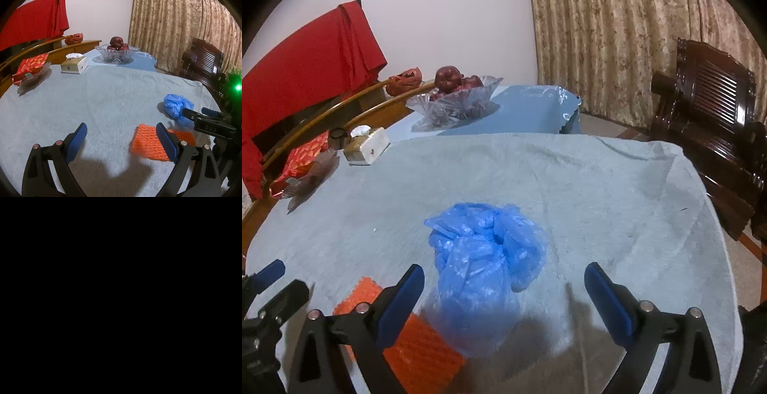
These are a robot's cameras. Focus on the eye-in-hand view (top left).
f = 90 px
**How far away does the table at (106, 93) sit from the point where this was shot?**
about 27.2 cm

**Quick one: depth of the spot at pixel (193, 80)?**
about 92.7 cm

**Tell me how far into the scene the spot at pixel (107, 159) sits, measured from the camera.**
about 13.5 cm

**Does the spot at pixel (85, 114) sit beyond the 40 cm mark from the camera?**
no

